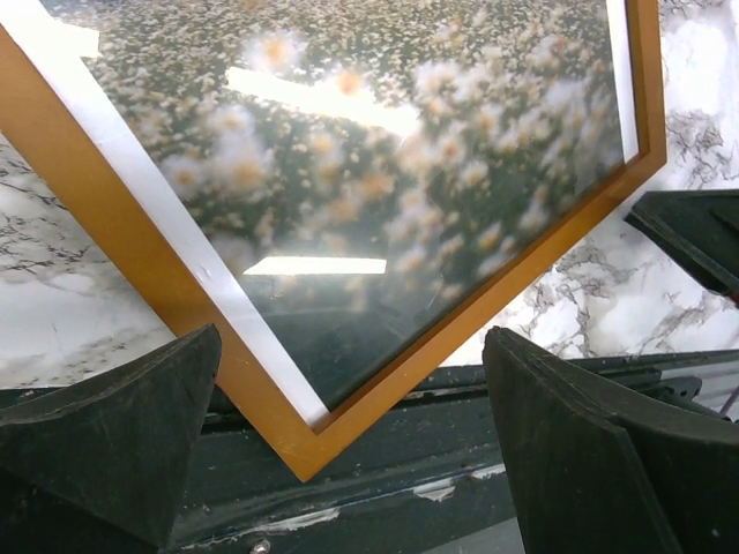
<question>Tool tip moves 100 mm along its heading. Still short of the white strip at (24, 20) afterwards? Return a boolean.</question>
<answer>false</answer>
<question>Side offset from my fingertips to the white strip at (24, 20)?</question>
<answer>left by 10.0 cm</answer>
